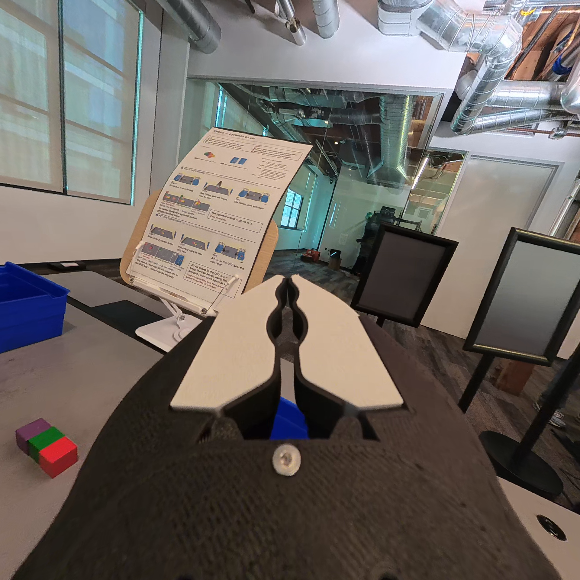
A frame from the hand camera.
Please report the distance between the lens and the point at (291, 56).
[A] 386 cm
[B] 250 cm
[C] 598 cm
[D] 925 cm
-> [B] 250 cm
Camera distance of the point at (222, 462)?
[A] 5 cm
[B] 7 cm
-> [A] 5 cm
How far away does the point at (24, 211) sit from the point where this was shot?
[A] 227 cm
[B] 390 cm
[C] 668 cm
[D] 1144 cm
-> [A] 227 cm
So how far away from us is the point at (215, 356) in this picture?
[A] 8 cm
[B] 13 cm
-> [A] 8 cm
The point at (75, 230): less than 390 cm from camera?
[A] Yes
[B] No
-> [A] Yes
What's the straight distance from the point at (222, 462) over to the point at (215, 356)?
-> 3 cm
Find the distance between the point at (108, 60) and the camera.
[A] 483 cm
[B] 256 cm
-> [B] 256 cm
Range to the point at (561, 30)?
[A] 126 cm
[B] 233 cm
-> [B] 233 cm
